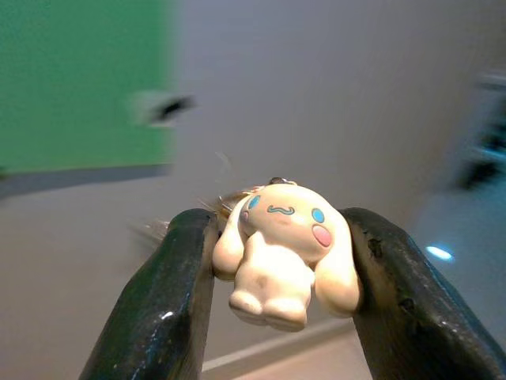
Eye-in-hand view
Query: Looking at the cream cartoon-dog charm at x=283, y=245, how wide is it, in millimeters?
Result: 37mm
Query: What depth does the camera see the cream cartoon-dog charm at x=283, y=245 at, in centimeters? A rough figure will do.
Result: I'd say 8cm.
